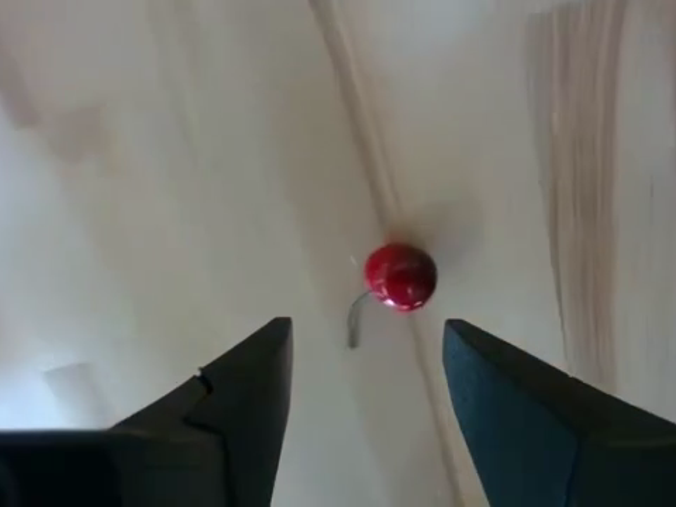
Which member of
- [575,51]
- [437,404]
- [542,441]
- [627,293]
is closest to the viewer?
[542,441]

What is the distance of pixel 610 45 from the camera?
0.142 m

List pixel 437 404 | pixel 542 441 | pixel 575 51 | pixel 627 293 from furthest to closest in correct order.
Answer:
pixel 437 404 → pixel 627 293 → pixel 575 51 → pixel 542 441

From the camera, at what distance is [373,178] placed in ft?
0.530

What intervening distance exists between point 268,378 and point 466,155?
4.34 inches

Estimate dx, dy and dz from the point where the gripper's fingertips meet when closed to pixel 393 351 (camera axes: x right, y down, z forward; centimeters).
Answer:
(1.5, 1.9, 7.5)

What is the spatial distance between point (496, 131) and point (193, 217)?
112 mm

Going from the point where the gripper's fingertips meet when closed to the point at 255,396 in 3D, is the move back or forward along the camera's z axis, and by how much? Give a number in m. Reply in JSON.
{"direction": "back", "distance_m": 0.038}

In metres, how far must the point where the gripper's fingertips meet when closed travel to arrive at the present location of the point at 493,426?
0.037

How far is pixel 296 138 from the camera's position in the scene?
159 millimetres

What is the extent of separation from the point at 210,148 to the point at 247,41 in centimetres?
3.8

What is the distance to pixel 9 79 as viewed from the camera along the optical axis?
0.159 metres

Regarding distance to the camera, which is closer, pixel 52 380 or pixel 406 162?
pixel 406 162

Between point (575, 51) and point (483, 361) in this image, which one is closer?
point (483, 361)

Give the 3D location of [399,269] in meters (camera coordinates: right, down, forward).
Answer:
(0.021, 0.006, 0.161)

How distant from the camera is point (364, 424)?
0.198 metres

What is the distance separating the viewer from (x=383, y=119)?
0.154 m

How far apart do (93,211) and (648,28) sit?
199mm

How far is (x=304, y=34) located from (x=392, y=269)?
83 mm

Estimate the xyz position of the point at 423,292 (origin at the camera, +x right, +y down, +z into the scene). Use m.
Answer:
(0.030, 0.014, 0.160)

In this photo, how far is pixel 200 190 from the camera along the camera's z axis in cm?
16.8

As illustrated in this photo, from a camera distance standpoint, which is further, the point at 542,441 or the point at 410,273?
the point at 410,273

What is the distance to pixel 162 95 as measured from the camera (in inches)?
6.19

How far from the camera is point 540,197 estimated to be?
15.9 cm

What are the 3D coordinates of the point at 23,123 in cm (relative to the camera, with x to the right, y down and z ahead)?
(-11.6, -4.8, 16.4)

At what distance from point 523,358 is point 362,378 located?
11.5cm

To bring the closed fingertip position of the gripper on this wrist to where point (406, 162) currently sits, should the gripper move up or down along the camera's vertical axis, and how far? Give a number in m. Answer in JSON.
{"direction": "up", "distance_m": 0.052}
